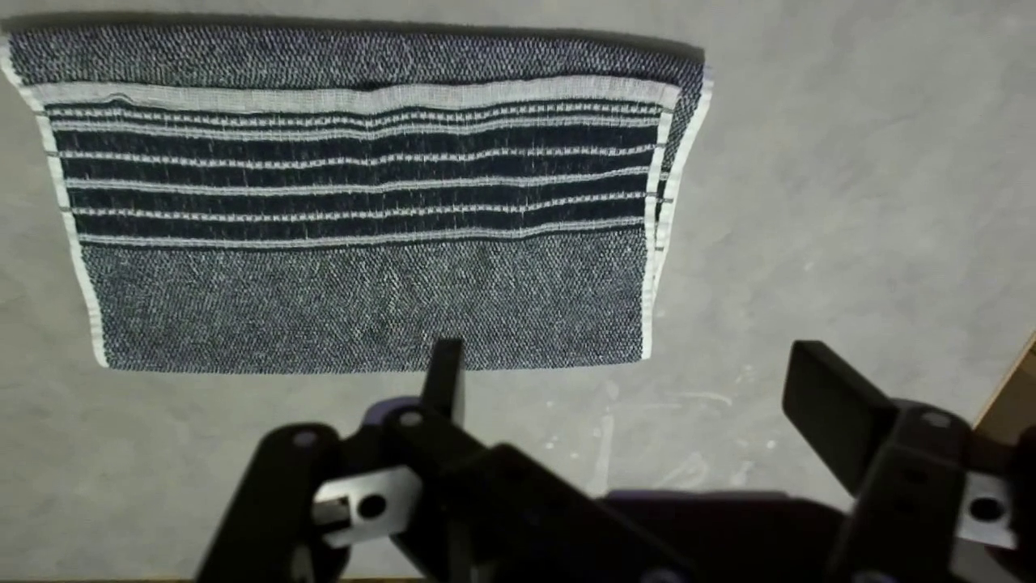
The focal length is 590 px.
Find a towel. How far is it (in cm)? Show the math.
Location: (350, 193)
Endpoints: (57, 194), (672, 210)
Apparent size = sqrt((672 - 57)^2 + (210 - 194)^2) = 615 px
Physical size: about 42.9 cm
Distance = focal length * physical size / apparent size = 590 * 42.9 / 615 = 41.2 cm
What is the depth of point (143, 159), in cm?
39.4
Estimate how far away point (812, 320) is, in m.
0.518
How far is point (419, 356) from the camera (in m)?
0.490
